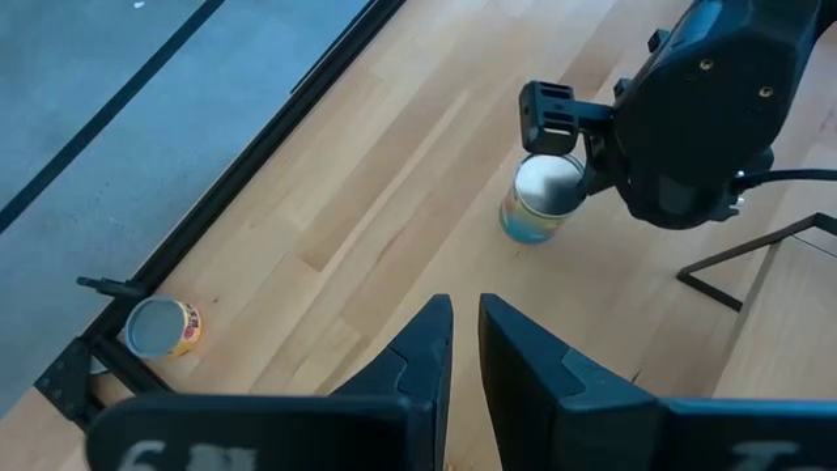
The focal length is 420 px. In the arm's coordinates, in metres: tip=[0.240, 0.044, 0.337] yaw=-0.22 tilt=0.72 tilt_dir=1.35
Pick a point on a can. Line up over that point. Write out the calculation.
Can: at (544, 196)
Going straight down, the gripper lands at: (433, 382)
Error right in the image ≈ 0.100 m
Error up in the image ≈ 0.153 m
Image right, in the arm's axes = (cos(yaw), sin(yaw)) = (cos(-0.22), sin(-0.22)) = (0.976, -0.218)
Image up, in the arm's axes = (-sin(yaw), cos(yaw)) = (0.218, 0.976)
Move = error right · image right + error up · image up = 0.100 · (0.976, -0.218) + 0.153 · (0.218, 0.976) = (0.131, 0.128) m
New position = tip + move = (0.240, 0.044) + (0.131, 0.128) = (0.371, 0.172) m
Distance to move = √(0.131² + 0.128²) = 0.183 m
Lined up before moving (within 0.02 m)? 0.183 ≥ 0.02, so no
